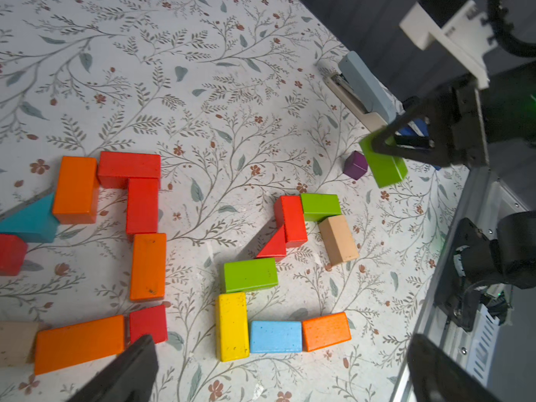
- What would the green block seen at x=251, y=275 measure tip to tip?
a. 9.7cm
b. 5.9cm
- b. 5.9cm
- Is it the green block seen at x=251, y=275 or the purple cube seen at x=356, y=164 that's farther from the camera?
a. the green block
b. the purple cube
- b. the purple cube
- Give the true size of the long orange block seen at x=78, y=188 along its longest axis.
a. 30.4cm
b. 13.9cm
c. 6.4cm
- c. 6.4cm
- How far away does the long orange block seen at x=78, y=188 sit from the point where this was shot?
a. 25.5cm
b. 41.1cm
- a. 25.5cm
